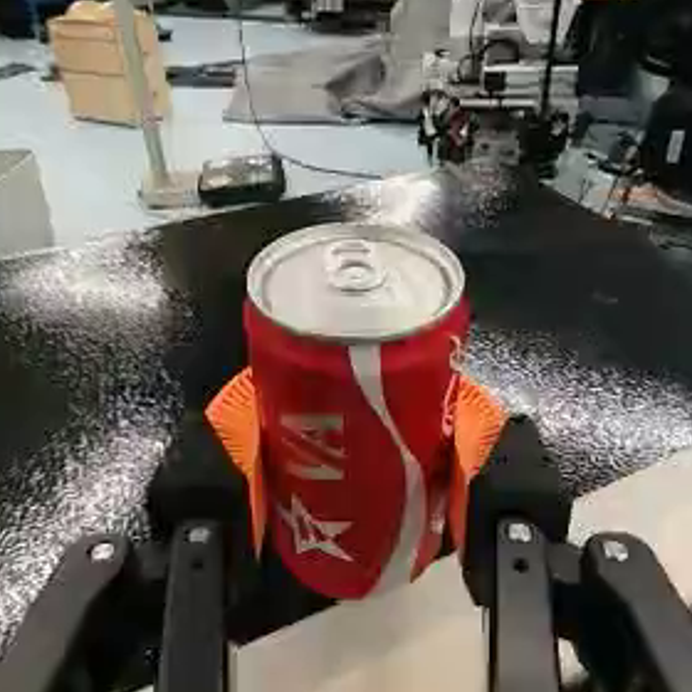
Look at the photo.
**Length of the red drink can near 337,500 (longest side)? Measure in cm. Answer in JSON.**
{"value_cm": 11.2}

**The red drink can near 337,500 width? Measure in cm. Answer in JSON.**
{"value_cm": 4.9}

